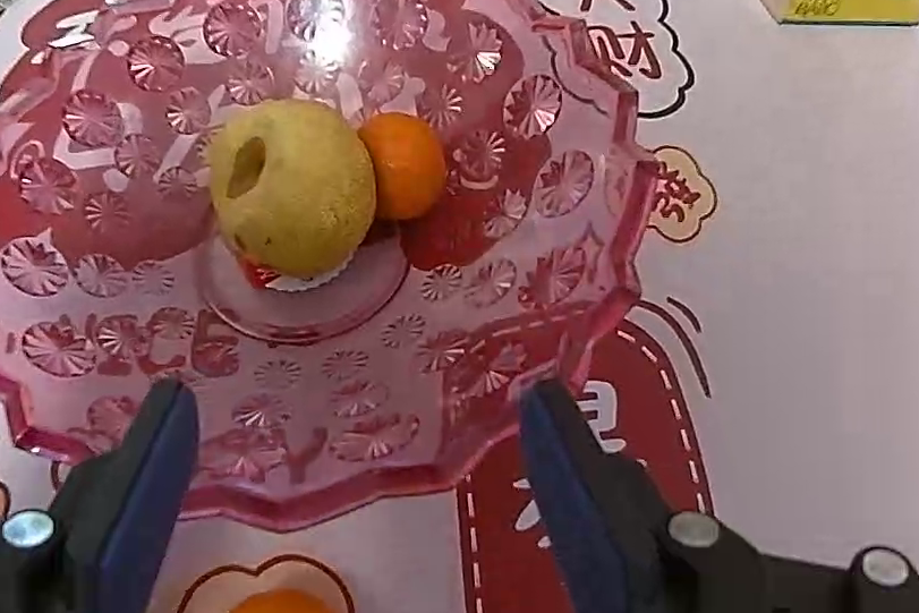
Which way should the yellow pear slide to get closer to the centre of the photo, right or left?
right

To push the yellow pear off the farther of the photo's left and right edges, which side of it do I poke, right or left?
left

